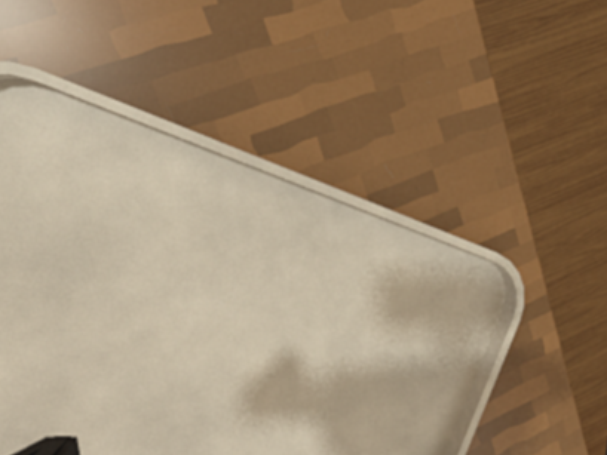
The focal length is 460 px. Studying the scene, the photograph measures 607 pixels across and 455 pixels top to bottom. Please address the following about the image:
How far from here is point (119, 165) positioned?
23.0cm

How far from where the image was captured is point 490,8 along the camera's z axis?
2.878 feet

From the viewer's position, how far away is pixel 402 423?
27.8 cm

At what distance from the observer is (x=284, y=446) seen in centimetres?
26.7

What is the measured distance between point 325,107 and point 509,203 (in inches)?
5.06

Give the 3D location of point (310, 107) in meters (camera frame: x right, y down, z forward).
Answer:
(0.005, -0.064, 0.243)

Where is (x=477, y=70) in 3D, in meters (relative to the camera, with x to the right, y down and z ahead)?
(0.101, -0.091, 0.256)

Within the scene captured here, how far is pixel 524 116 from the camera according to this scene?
3.032 ft

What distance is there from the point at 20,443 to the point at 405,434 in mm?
207

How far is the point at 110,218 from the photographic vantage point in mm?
233

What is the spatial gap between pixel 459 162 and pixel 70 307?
0.726 ft

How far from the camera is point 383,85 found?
24.8 cm

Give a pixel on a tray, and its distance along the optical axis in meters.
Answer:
[162, 306], 0.243 meters

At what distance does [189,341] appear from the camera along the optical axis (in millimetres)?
248
